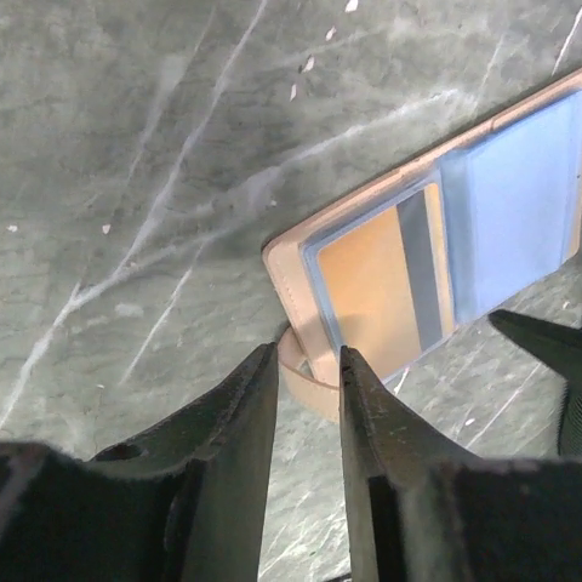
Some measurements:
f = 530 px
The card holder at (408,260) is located 0.079 metres from the end effector's fingertips.
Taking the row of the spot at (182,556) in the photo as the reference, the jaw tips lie above it.
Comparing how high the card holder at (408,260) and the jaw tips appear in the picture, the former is higher.
